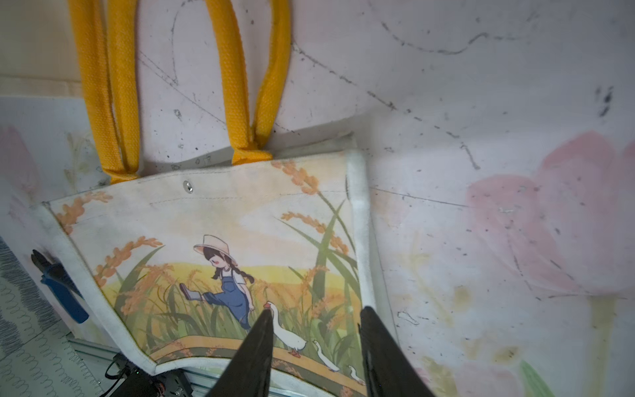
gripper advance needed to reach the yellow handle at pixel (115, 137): 0.139 meters.
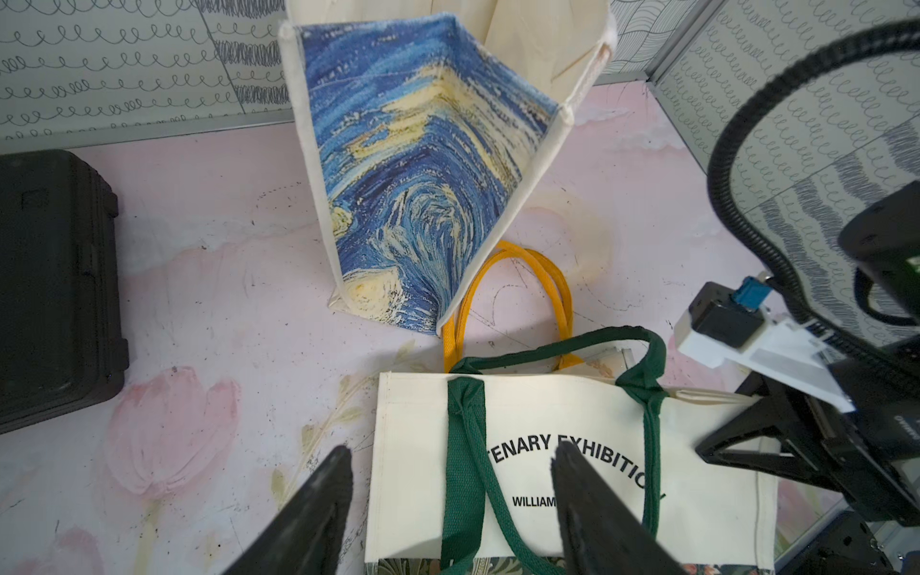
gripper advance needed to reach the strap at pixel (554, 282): 0.335 meters.
